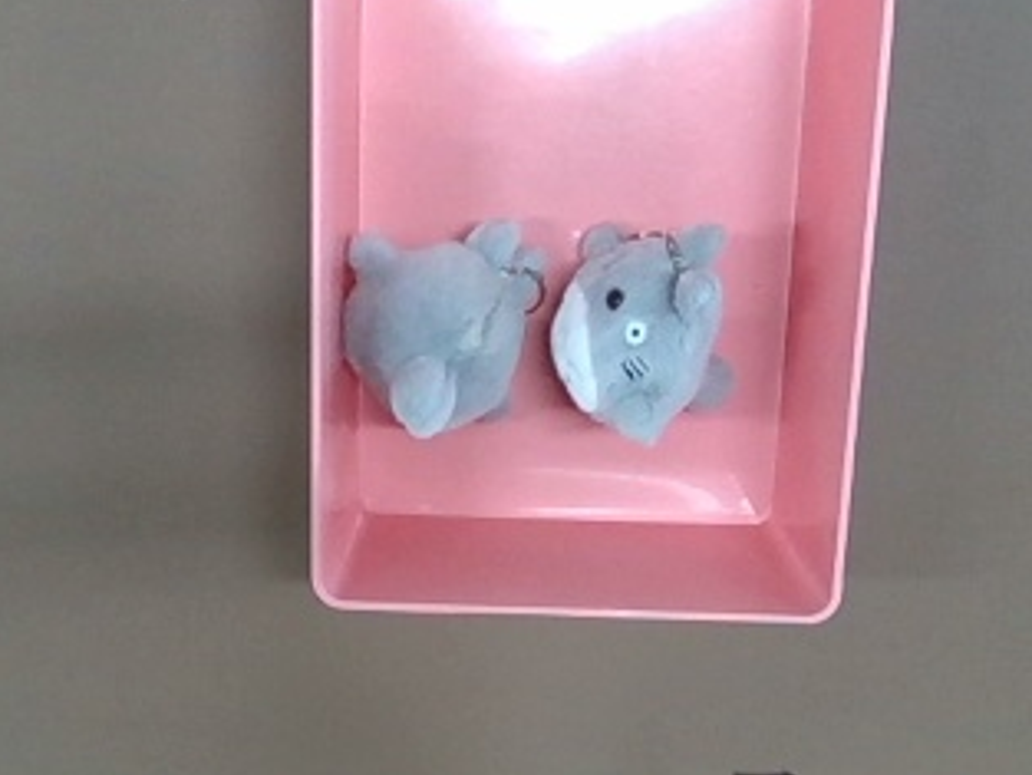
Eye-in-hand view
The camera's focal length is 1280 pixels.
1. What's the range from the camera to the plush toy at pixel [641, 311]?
Approximately 577 mm.
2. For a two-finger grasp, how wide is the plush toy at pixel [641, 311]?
Approximately 76 mm.
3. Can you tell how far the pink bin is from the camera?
Approximately 626 mm.
